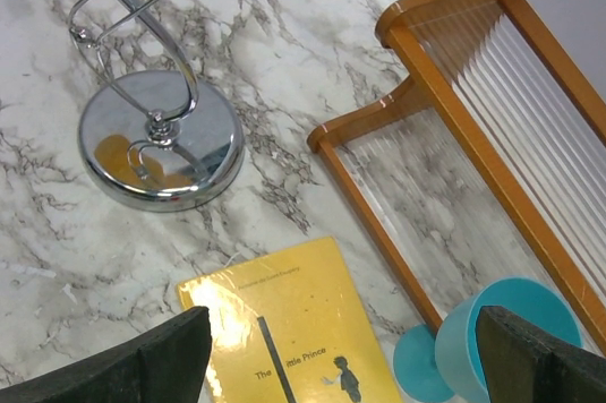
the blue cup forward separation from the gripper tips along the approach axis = 0.055m
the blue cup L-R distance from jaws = right by 0.065m
